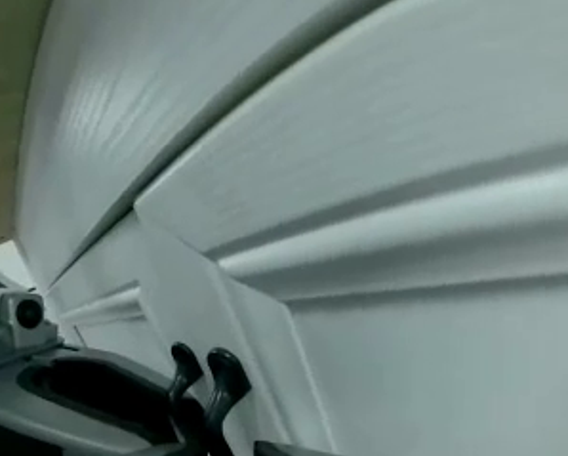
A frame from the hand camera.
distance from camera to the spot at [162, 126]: 7.5cm
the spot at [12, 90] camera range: 12.2cm
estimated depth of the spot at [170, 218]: 8.6cm
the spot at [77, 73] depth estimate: 9.3cm
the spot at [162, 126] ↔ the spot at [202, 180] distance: 2.0cm
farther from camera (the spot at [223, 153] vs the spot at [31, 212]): the spot at [31, 212]
